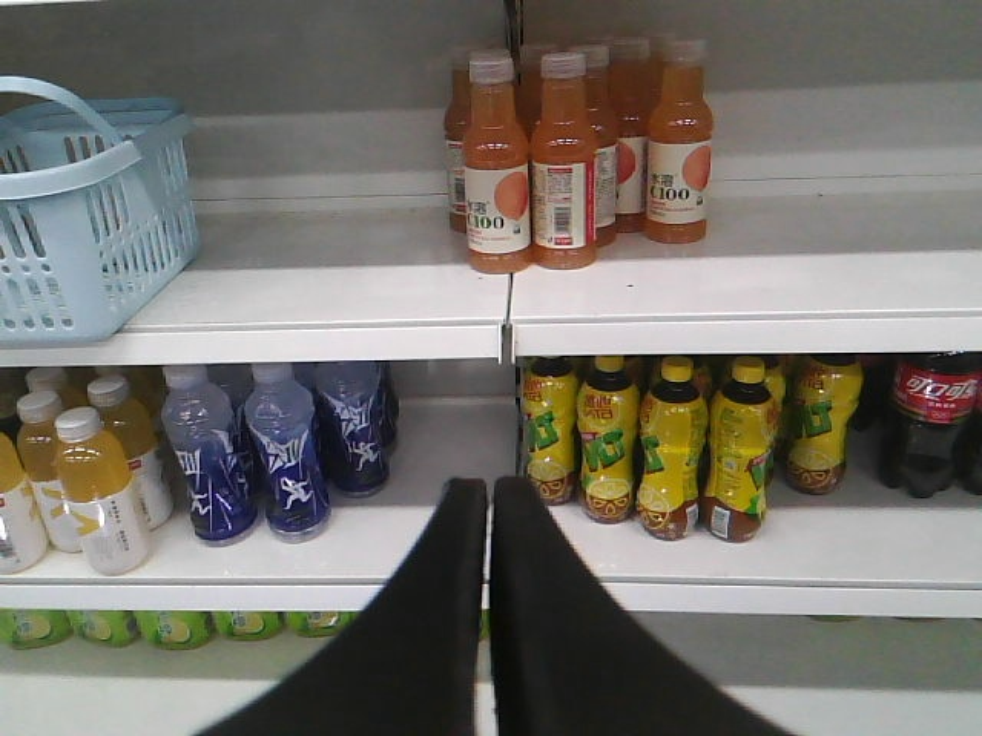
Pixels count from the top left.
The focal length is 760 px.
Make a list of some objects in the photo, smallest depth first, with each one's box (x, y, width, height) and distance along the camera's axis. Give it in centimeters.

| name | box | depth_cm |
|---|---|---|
| light blue plastic basket | [0, 77, 199, 270] | 62.6 |
| orange juice bottle | [463, 49, 68, 224] | 70.2 |
| orange juice bottle | [531, 52, 66, 216] | 70.2 |
| orange juice bottle | [517, 43, 42, 97] | 72.0 |
| orange juice bottle | [571, 44, 47, 203] | 74.0 |
| orange juice bottle | [644, 40, 69, 204] | 75.3 |
| yellow bottle | [55, 406, 94, 169] | 77.0 |
| orange juice bottle | [609, 37, 42, 195] | 77.6 |
| yellow bottle | [577, 356, 63, 167] | 79.0 |
| blue bottle | [161, 365, 97, 181] | 79.8 |
| blue bottle | [246, 363, 84, 178] | 79.8 |
| yellow bottle | [17, 389, 64, 163] | 80.2 |
| dark cola bottle | [879, 353, 100, 145] | 80.7 |
| yellow bottle | [87, 374, 86, 155] | 81.8 |
| blue bottle | [316, 362, 72, 133] | 87.5 |
| green can | [135, 610, 80, 40] | 103.2 |
| green can | [66, 610, 74, 37] | 103.7 |
| green can | [213, 610, 69, 31] | 104.2 |
| green can | [0, 609, 72, 41] | 104.4 |

